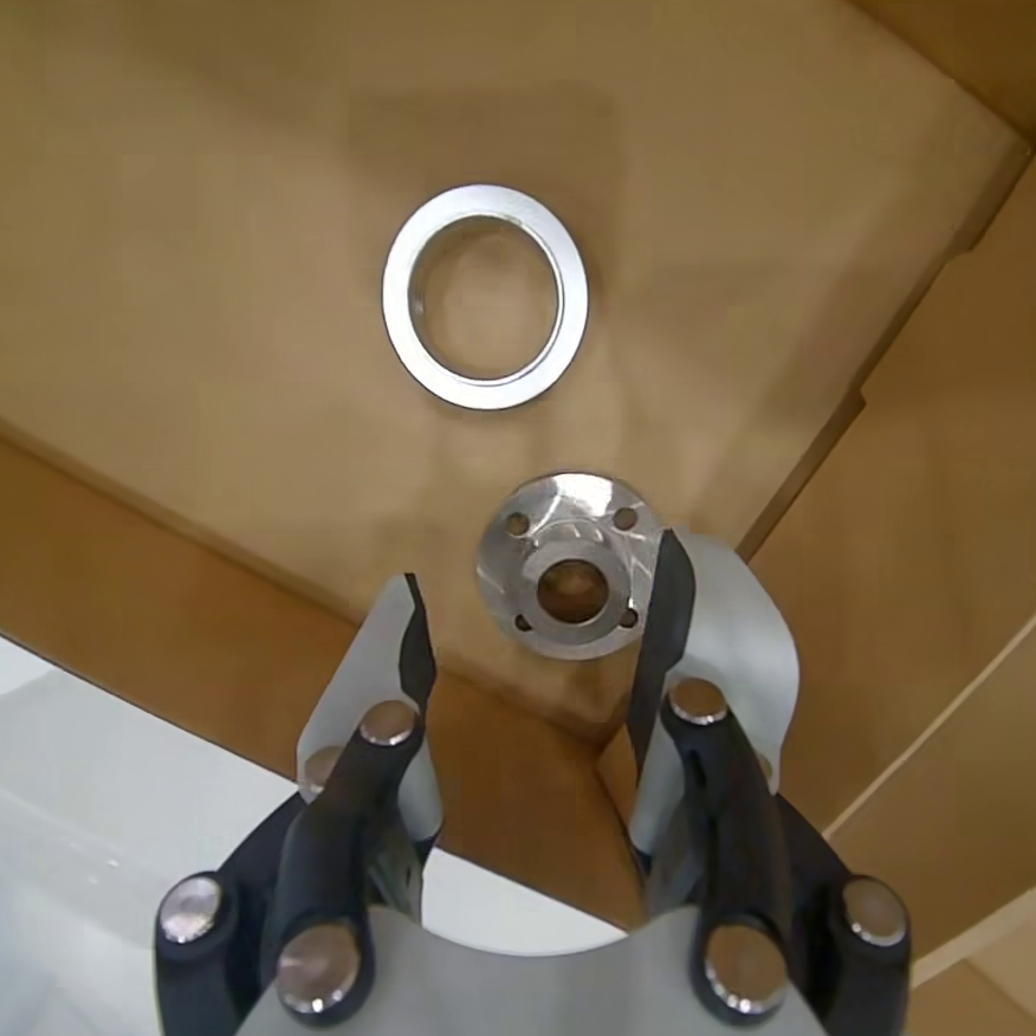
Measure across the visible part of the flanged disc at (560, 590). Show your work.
Physical size ≈ 5.8 cm
Edges: (548, 655), (582, 474)
Apparent size = √((582 − 548)² + (655 − 474)²) = 184 px
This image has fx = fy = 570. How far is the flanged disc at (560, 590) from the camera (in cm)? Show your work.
Distance from the camera = focal length × physical size / apparent size = 570 × 5.8 / 184 = 18.0 cm
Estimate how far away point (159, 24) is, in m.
0.14
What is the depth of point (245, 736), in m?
0.13
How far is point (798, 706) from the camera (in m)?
0.14
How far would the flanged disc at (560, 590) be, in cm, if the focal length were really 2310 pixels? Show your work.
Distance from the camera = focal length × physical size / apparent size = 2310 × 5.8 / 184 = 72.8 cm
